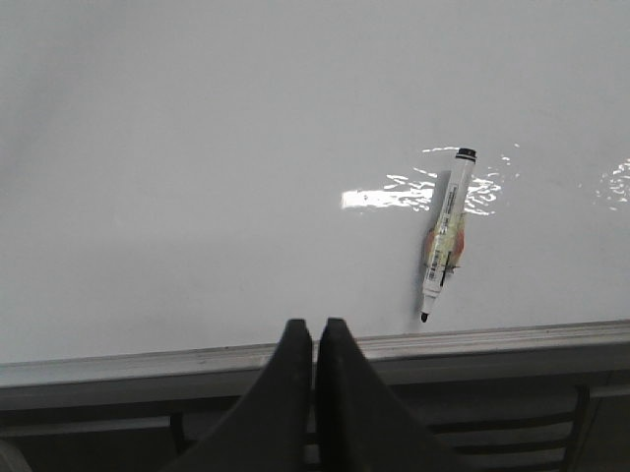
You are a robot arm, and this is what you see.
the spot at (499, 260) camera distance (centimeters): 39
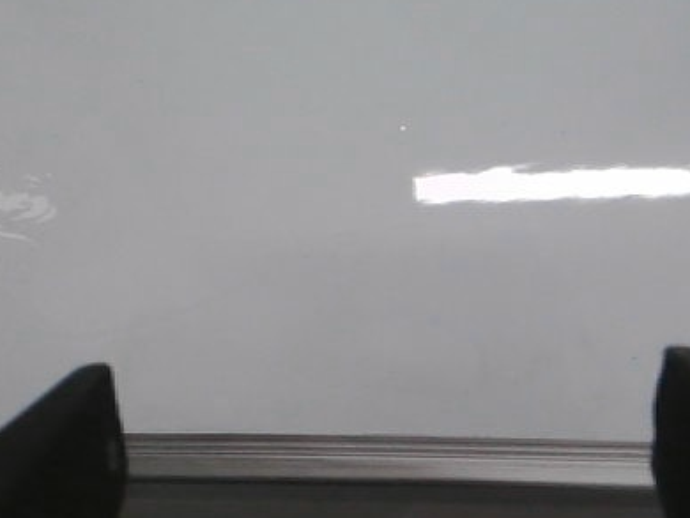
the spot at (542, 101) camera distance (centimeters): 35
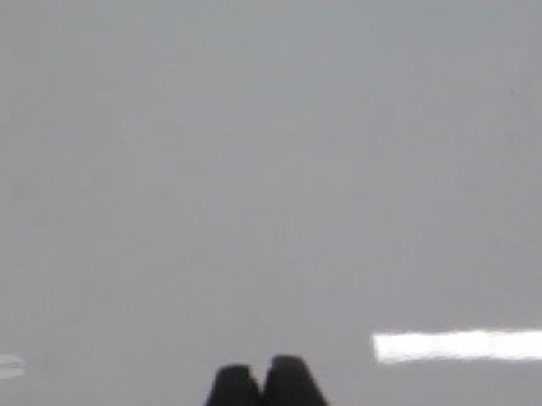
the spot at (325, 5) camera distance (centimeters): 36
